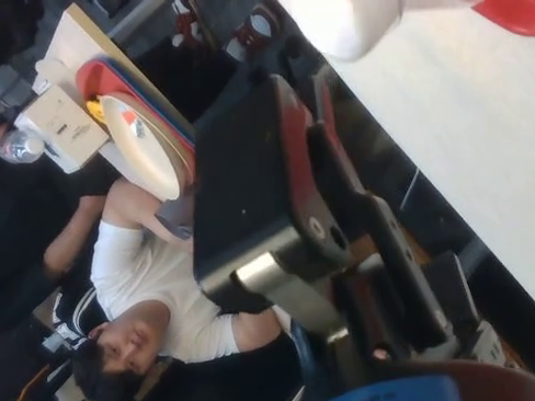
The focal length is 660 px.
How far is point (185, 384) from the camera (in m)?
3.296
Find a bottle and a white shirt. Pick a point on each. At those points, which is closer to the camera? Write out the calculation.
Bottle: pixel (20, 147), depth ≈ 132.8 cm
White shirt: pixel (136, 268), depth ≈ 188.6 cm
Depths: 132.8 < 188.6
Answer: bottle
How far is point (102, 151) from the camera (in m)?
1.647
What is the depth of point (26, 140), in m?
1.330
